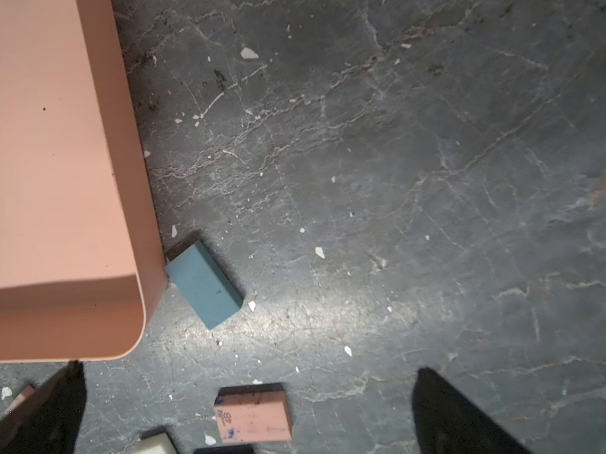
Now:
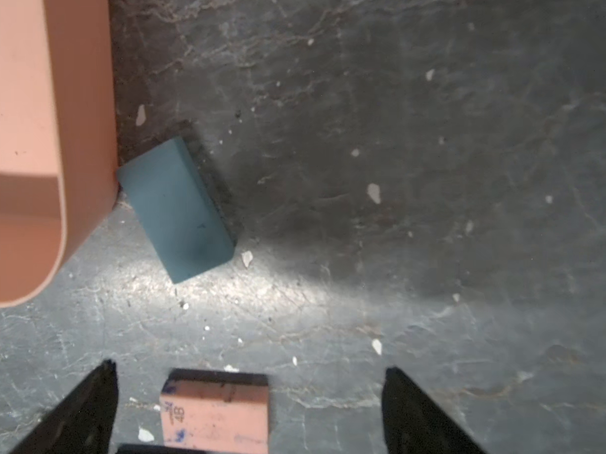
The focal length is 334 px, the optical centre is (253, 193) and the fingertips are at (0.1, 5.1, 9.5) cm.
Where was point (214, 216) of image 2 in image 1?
[226, 283]
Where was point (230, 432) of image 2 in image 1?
[262, 425]
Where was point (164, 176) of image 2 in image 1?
[192, 264]
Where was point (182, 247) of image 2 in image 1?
[210, 306]
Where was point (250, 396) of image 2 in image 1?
[271, 398]
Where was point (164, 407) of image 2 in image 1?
[218, 415]
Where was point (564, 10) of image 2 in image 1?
[399, 132]
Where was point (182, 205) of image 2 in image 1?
[206, 280]
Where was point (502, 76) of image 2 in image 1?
[375, 173]
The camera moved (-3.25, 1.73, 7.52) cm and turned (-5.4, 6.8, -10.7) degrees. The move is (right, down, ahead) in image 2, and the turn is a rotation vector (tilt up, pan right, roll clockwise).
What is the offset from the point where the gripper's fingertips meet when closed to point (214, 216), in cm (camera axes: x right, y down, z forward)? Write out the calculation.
Match in image 1: (226, 283)
Lens distortion: small
Corrected for the turn = (226, 283) rotated by (5.4, -6.8, 10.7) degrees = (173, 241)
Parallax in x = 173 - 214 = -41 px
Pixels from centre = 173 - 253 = -80 px
Depth = (focal length * move right - pixels from centre * move ahead) / parallax = (334 * (-3.25) - (-80) * 7.52) / (-41) = (-1085.5 - (-601.6)) / (-41) = -483.9 / (-41) = 11.8 cm
Right of the camera = (x - centre x) * depth / focal length = (214 - 253) * 11.8 / 334 = -1.4 cm
Down from the camera = (y - centre y) * depth / focal length = (216 - 193) * 11.8 / 334 = 0.8 cm
From the fingertips = (right, down, depth) - fingertips = (-1.4, 0.8, 11.8) - (0.1, 5.1, 9.5) = (-1.5, -4.3, 2.3) cm
Between the fingers? no
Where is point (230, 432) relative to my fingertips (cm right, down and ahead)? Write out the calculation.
Match in image 1: (262, 425)
Lens distortion: small, but non-square pixels can throw off triangulation
Estimated depth ~ 13.6 cm
Right of the camera ~ -1.0 cm
Down from the camera ~ 9.1 cm
From the fingertips = (right, down, depth) - fingertips = (-1.0, 9.1, 13.6) - (0.1, 5.1, 9.5) = (-1.1, 4.0, 4.1) cm
Between the fingers? no
